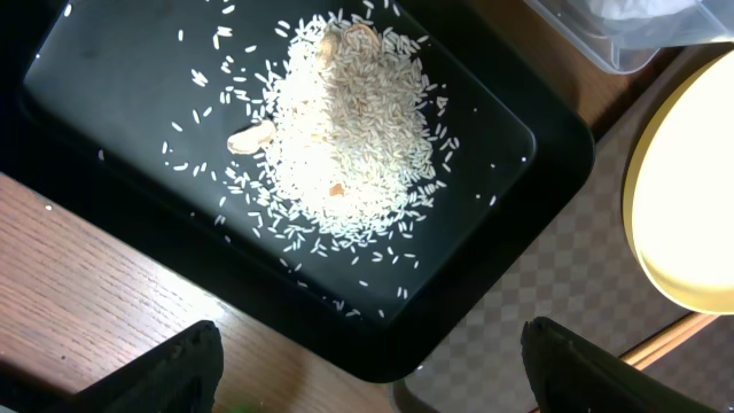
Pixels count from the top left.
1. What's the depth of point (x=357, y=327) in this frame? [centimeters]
24.9 centimeters
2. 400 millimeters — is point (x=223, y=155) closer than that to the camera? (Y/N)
Y
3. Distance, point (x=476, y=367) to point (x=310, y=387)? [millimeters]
121 millimeters
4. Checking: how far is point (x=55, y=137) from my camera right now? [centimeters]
19.6 centimeters
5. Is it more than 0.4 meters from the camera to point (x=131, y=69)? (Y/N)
N
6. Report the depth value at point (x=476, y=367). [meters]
0.271 meters
